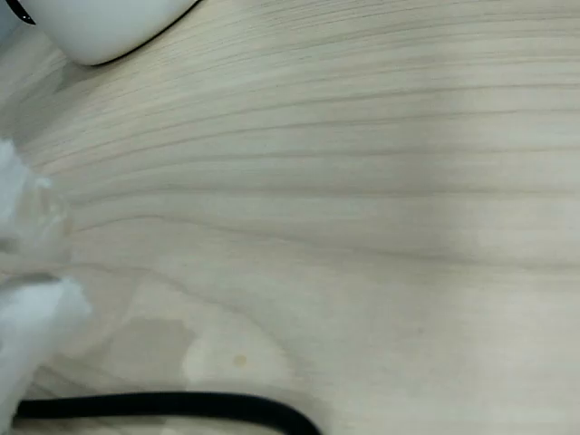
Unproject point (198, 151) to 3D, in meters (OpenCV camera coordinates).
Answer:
(-0.028, -0.019, 0.128)

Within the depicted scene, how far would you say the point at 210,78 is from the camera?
0.490 feet

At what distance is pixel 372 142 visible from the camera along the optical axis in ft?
0.342

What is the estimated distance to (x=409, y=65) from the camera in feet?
0.376

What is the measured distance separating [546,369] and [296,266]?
0.154 feet

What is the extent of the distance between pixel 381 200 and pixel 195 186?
0.153 ft

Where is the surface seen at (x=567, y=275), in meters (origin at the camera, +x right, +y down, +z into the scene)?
(0.037, 0.007, 0.071)

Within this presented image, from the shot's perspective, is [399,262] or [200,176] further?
[200,176]

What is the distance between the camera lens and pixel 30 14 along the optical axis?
0.173m

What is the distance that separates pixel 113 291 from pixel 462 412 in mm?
79

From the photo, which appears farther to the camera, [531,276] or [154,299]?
[154,299]

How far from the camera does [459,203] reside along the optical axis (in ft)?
0.286

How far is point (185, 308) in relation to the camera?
0.324 feet

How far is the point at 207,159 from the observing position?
0.407 ft

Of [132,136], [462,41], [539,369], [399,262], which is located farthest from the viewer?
[132,136]

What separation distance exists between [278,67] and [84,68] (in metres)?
0.127

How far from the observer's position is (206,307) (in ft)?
0.318
